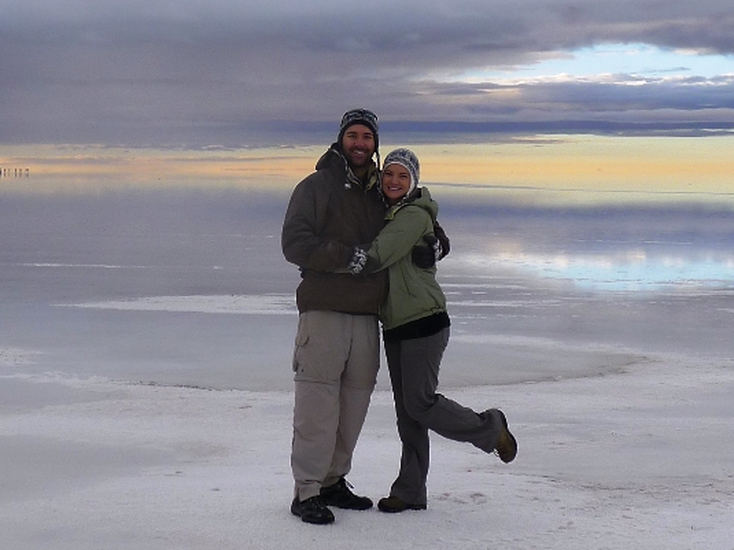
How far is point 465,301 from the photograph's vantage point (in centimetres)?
1651

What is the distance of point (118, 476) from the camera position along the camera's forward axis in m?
6.43

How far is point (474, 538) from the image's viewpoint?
4944 millimetres

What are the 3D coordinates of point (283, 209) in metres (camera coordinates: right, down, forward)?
(-4.10, -3.23, 50.07)

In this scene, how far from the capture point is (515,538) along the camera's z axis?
4.94 meters

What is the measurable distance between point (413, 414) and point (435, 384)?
194mm

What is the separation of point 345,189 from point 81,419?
13.2 ft

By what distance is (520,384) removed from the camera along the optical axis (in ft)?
33.4

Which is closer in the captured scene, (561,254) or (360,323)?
(360,323)

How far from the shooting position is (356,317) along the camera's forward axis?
5.19m

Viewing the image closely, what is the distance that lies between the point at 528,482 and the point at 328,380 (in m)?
1.66

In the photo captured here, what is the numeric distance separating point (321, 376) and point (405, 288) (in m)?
0.61

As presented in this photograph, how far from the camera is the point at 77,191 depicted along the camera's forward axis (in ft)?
257

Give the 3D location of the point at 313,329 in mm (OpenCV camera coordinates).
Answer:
(-269, 276, 5137)

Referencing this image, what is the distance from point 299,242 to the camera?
16.4 feet

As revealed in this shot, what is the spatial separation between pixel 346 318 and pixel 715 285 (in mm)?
15232

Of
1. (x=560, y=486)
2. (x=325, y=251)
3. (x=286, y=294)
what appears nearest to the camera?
(x=325, y=251)

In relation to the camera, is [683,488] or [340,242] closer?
[340,242]

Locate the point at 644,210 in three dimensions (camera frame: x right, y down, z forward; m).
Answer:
(14.38, -3.35, 52.94)

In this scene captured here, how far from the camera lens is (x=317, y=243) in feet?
16.3

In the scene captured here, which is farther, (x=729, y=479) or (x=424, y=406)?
(x=729, y=479)

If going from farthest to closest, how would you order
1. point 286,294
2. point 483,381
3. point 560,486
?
point 286,294, point 483,381, point 560,486

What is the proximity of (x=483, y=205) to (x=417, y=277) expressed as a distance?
2174 inches
